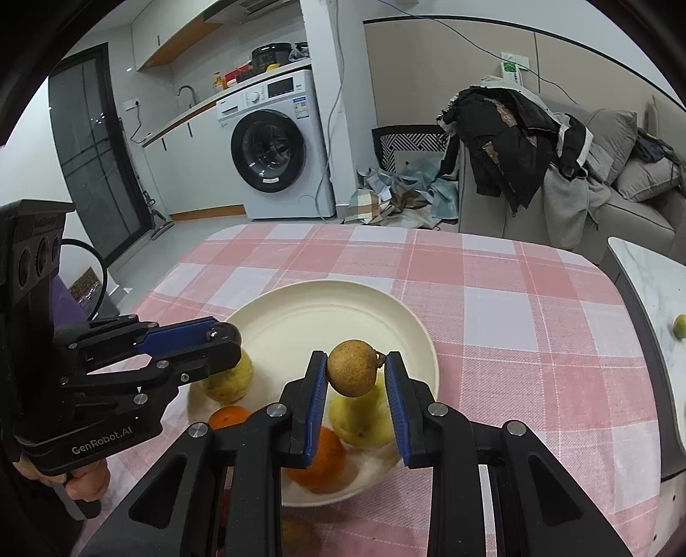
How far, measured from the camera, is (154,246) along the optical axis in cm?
161.6

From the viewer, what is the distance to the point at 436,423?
0.07 meters

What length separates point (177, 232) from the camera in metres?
1.68

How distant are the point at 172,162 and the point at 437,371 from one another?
7.160 feet

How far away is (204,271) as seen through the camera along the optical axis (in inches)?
13.68

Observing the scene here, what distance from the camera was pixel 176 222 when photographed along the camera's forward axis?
1876 millimetres

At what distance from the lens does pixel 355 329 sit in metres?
0.22

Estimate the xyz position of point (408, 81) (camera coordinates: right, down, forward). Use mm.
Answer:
(310, -1246, 1124)

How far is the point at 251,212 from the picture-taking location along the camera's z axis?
1.43m

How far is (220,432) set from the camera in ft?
0.22

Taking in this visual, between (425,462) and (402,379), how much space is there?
0.117 feet

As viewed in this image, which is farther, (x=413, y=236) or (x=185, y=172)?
(x=185, y=172)

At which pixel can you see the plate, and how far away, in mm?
[343,300], 241 mm

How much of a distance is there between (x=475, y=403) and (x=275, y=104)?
4.354 feet

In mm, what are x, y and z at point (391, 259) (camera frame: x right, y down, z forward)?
(42, -43, 303)

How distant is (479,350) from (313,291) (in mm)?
159

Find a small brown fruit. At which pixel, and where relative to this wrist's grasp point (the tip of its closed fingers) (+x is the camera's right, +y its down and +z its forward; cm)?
(353, 374), offset (-0.2, -0.4, -2.5)

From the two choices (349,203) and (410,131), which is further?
(410,131)

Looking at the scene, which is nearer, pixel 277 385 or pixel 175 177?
pixel 277 385

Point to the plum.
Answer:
[226, 333]
